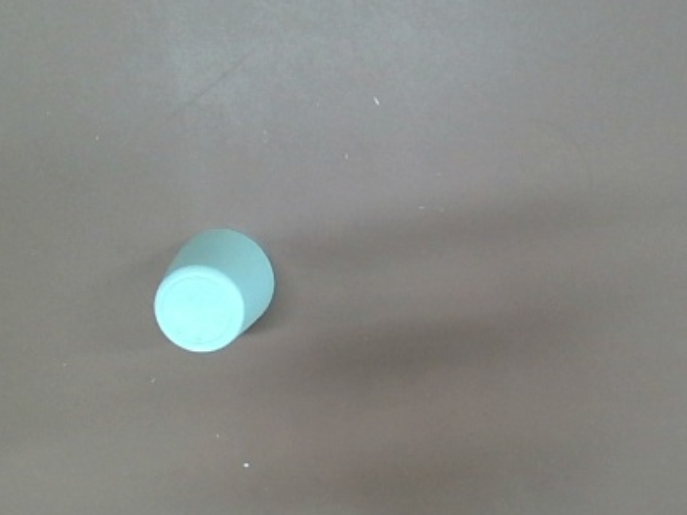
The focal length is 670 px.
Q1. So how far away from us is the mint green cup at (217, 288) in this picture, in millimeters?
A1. 413 mm

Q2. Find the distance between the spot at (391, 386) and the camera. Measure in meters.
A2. 0.512 m

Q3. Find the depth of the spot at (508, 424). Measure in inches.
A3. 20.2 in

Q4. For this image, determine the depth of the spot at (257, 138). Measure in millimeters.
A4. 478 mm

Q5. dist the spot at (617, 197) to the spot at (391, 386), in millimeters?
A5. 218 mm

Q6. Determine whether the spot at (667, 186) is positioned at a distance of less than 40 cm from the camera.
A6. no

